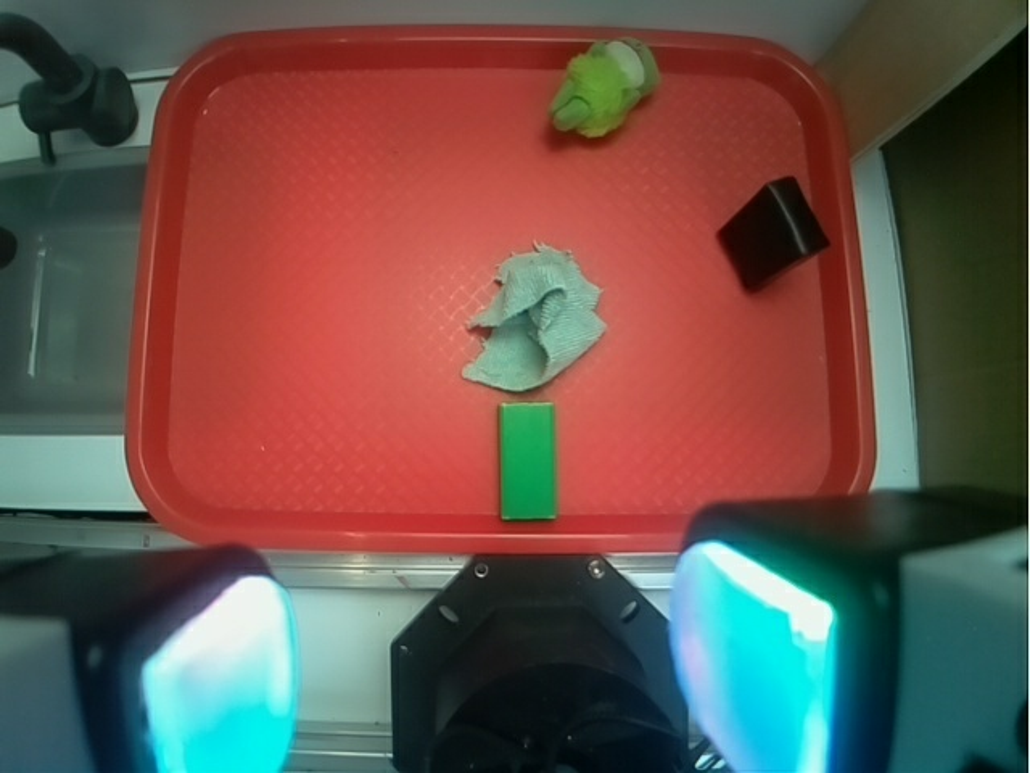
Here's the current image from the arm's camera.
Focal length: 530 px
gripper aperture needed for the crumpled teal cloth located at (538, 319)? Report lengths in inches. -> 2.3 in
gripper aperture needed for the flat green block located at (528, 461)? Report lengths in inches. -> 1.2 in
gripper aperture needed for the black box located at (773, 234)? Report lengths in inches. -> 2.0 in
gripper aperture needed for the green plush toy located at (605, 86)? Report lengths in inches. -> 1.6 in
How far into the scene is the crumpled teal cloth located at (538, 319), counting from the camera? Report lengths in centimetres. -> 27.7 cm
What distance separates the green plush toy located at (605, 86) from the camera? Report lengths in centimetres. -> 28.0 cm
